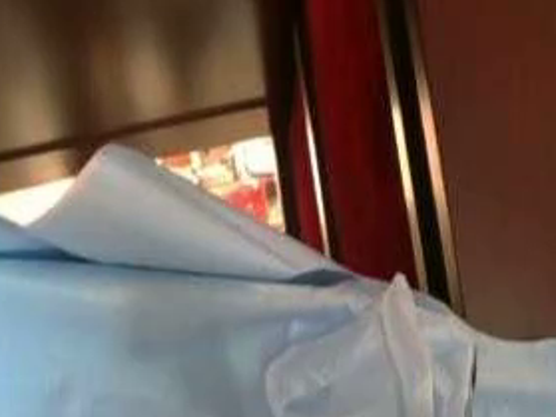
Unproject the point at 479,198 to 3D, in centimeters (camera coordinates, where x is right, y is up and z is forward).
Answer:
(8.3, 0.3, 26.2)

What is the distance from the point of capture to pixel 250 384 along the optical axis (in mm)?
215

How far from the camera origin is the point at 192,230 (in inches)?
8.65

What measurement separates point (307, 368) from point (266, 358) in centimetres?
1.4

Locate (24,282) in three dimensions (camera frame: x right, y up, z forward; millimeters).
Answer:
(-82, -18, 216)

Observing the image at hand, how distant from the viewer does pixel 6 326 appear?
0.709 feet

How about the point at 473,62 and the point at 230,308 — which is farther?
the point at 473,62

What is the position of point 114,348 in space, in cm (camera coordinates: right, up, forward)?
(-5.3, -3.4, 21.6)

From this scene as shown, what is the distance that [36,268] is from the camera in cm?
21.8

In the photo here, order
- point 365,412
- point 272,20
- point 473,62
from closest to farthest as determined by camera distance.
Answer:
point 365,412, point 473,62, point 272,20

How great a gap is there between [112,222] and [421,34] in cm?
13.9

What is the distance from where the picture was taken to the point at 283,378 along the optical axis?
21.4 cm

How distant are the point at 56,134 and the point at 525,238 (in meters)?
0.956

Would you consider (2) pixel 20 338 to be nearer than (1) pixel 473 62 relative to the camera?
Yes

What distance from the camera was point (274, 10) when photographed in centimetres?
90.2

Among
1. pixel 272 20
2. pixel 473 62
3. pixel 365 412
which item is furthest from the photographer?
pixel 272 20

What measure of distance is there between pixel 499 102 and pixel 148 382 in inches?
6.47

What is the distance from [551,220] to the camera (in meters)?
0.261

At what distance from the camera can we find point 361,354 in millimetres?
213

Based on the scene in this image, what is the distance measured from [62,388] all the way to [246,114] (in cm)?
101.7

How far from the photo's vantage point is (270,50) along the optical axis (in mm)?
1013

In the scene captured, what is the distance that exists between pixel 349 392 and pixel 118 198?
3.53 inches
